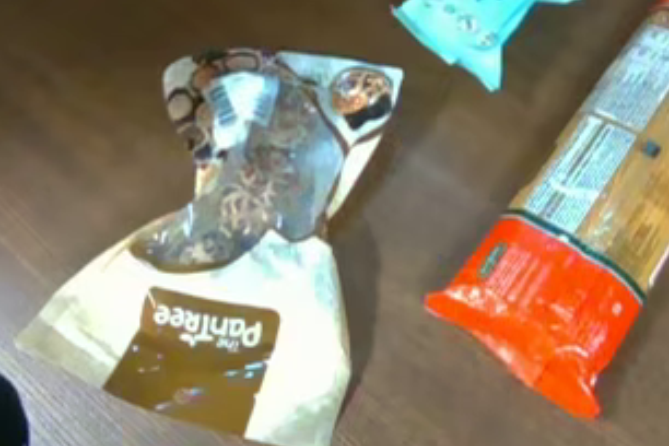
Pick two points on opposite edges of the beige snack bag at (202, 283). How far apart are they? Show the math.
True size ≈ 19.9 cm
Edge pixels: (170, 415), (261, 51)
Apparent size = √((261 − 170)² + (415 − 51)²) = 375 px
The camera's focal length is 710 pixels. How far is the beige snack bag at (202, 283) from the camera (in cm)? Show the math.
Depth = focal length × true size / apparent size = 710 × 19.9 / 375 = 37.7 cm
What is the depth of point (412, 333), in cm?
37.7
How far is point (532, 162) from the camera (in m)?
0.43
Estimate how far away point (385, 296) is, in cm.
38.7
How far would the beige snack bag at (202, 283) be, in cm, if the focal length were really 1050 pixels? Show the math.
Depth = focal length × true size / apparent size = 1050 × 19.9 / 375 = 55.7 cm
